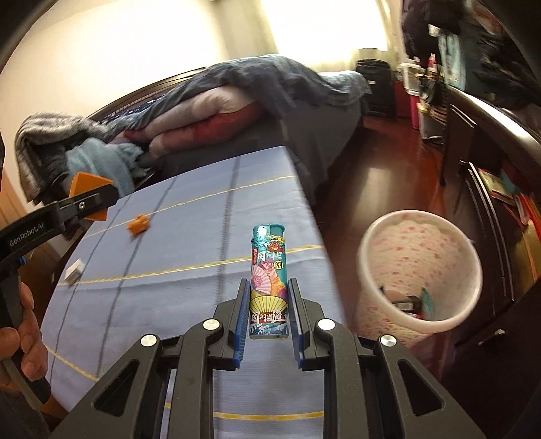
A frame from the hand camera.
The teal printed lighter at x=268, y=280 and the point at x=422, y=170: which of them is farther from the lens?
point at x=422, y=170
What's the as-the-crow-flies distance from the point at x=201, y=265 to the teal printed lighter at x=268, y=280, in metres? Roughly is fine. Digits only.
0.14
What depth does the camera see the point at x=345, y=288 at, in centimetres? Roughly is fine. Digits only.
70
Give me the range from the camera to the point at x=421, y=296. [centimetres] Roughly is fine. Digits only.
37
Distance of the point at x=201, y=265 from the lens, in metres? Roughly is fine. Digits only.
0.23
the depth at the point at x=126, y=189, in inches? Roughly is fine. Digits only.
27
